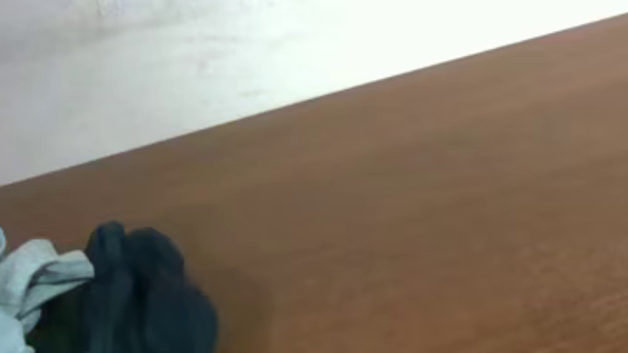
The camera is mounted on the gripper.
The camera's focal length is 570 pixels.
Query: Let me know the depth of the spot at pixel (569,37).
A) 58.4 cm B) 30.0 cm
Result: A) 58.4 cm
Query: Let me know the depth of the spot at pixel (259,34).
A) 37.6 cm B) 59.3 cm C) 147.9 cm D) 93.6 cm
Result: B) 59.3 cm
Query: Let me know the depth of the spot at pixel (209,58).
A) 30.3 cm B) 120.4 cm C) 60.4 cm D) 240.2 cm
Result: C) 60.4 cm
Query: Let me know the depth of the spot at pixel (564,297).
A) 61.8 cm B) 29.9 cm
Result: B) 29.9 cm
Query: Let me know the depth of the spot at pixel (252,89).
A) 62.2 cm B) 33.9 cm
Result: A) 62.2 cm
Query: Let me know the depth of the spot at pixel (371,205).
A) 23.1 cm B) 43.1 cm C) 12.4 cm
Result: B) 43.1 cm
